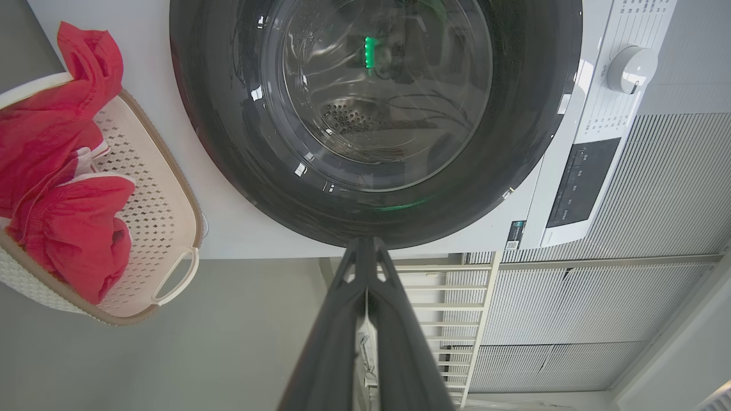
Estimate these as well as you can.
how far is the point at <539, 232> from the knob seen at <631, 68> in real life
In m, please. 0.331 meters.
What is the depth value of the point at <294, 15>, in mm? 377 millimeters.
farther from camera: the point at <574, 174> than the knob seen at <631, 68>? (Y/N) Y.
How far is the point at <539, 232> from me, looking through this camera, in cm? 59.8 centimeters.
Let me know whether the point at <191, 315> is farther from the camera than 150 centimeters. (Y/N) N.
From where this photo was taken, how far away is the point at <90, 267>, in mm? 366 millimeters.
